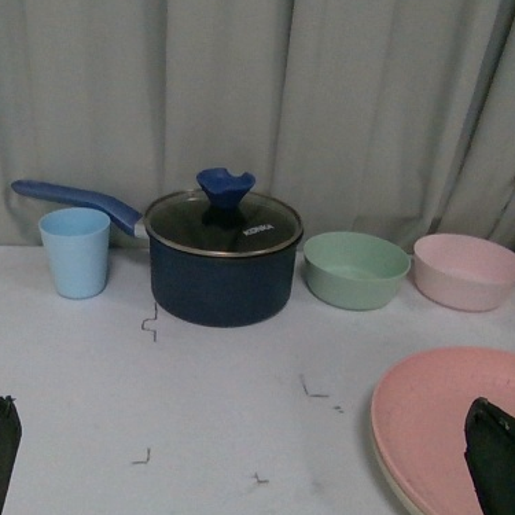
- Robot: what's my move to the pink plate at pixel 448,416 in my own frame, on all axes (centimetres)?
- Looks like 21.3 centimetres right, 24.9 centimetres down and 25.9 centimetres forward.
